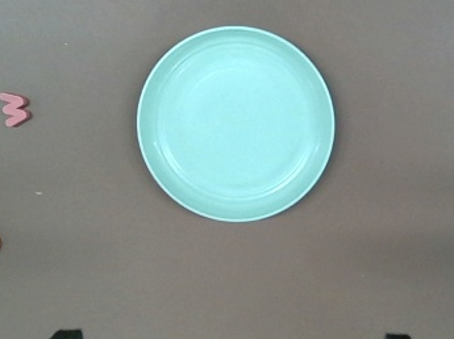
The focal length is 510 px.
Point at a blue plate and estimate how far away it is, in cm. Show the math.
Position in the image: (234, 112)
Opposite edges: (137, 124), (333, 124)
Apparent size = 333 - 137 = 196 px
Real size ≈ 19.8 cm
Distance = focal length × real size / apparent size = 510 × 19.8 / 196 = 51.5 cm
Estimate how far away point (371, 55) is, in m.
0.522
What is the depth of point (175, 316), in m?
0.579
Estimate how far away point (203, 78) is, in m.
0.521
